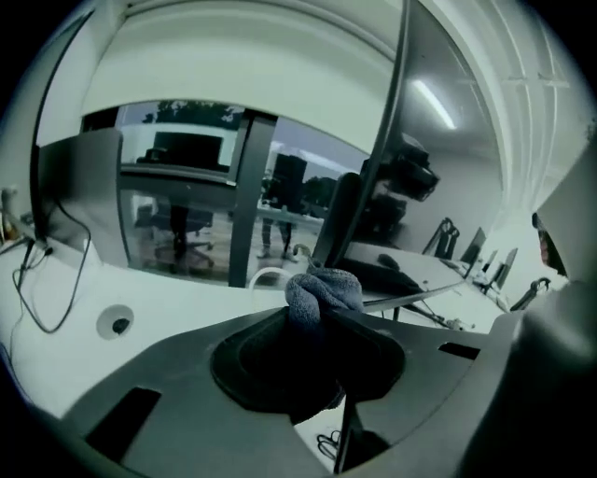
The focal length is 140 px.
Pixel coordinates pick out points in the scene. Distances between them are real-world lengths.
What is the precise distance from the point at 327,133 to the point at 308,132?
0.227 ft

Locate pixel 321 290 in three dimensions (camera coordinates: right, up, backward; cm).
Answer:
(1.3, -3.6, -9.4)

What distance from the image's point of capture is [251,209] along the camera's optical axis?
50.1 centimetres

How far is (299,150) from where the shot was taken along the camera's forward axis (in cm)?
46.0

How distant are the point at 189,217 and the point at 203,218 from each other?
6.0cm

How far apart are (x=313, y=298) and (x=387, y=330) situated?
1.91 inches

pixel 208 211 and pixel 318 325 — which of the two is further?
pixel 208 211

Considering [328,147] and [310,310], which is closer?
[310,310]

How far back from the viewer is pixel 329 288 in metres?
0.097

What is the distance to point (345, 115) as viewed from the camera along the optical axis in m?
0.407

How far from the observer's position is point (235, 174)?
0.447 metres

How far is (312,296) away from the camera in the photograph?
91mm

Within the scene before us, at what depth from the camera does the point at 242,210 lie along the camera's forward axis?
1.618ft

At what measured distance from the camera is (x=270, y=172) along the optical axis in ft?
1.533

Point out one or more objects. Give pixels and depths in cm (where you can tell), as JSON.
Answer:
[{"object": "bunched grey cloth", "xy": [322, 290], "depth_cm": 9.4}, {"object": "glass partition", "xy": [140, 187]}]

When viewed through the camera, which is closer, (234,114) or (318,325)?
(318,325)

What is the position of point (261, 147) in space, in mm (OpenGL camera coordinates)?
(-138, 312, -421)

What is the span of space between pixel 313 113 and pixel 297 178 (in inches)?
9.39
